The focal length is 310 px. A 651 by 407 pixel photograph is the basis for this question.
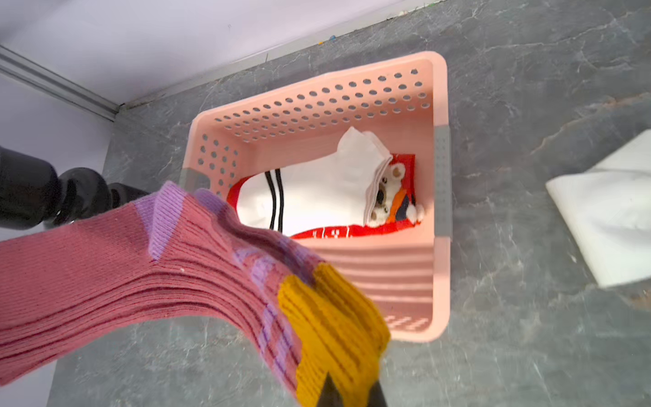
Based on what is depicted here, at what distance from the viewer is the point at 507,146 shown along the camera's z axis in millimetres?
277

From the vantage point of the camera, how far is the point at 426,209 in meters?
0.296

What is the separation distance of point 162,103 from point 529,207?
0.605 meters

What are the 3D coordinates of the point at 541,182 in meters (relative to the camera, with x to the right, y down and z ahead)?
(0.190, -0.017, 0.256)

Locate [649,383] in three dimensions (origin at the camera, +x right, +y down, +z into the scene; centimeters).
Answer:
(22.5, 11.6, 19.3)

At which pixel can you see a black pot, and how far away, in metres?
[11, 188], 0.381 metres

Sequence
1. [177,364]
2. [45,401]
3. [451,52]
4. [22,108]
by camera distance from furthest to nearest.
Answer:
[22,108] > [45,401] > [177,364] > [451,52]

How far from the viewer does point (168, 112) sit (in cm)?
57.0

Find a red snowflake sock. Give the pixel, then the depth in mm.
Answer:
[332, 233], 318 mm

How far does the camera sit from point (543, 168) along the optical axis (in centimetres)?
25.8

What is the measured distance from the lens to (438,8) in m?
0.352

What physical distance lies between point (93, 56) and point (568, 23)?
695mm

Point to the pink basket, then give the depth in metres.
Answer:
(314, 99), 0.325 metres

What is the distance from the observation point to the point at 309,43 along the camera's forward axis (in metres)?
0.439

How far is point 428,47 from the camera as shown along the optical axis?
345 millimetres

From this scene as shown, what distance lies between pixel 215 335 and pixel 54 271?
25.4 cm

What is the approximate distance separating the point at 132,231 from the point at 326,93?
212 mm

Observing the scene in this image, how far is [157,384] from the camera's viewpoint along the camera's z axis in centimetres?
41.7

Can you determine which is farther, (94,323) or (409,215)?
(409,215)

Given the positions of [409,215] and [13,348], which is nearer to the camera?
[13,348]

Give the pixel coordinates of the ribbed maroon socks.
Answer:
(96, 278)
